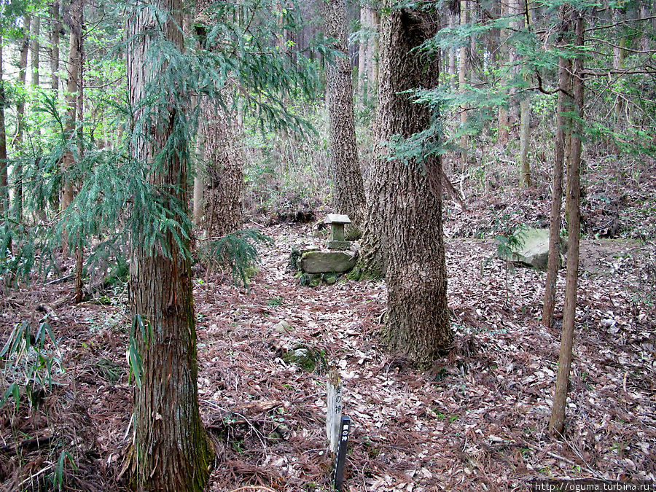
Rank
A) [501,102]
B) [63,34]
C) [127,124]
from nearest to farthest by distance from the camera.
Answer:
[127,124] < [501,102] < [63,34]

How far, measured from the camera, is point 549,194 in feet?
36.2

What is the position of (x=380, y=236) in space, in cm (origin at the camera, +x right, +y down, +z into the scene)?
(98, -18, 769)

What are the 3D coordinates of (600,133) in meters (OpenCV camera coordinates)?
(2.50, -1.03, 3.80)

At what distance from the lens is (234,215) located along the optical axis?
319 inches

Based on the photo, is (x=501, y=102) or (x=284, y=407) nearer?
(x=501, y=102)

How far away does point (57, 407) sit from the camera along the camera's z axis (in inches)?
134

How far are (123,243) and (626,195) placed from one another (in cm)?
1157

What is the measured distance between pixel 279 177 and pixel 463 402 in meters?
10.2

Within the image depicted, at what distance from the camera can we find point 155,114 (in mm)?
2676

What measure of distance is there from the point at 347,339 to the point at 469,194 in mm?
8299

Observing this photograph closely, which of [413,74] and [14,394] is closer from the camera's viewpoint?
[14,394]

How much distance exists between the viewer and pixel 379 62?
6051mm

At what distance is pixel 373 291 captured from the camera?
7.31 metres

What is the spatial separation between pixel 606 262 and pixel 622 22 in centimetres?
563

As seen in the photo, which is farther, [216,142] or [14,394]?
[216,142]

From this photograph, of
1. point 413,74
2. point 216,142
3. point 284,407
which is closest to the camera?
point 284,407

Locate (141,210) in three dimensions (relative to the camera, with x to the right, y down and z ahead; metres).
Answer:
(-1.11, -0.21, 2.46)

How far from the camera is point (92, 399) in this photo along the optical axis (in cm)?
391

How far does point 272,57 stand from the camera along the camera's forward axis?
319 centimetres

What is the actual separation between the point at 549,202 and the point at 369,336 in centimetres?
739

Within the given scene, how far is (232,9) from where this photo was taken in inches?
123

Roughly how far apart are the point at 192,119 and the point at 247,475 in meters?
2.93
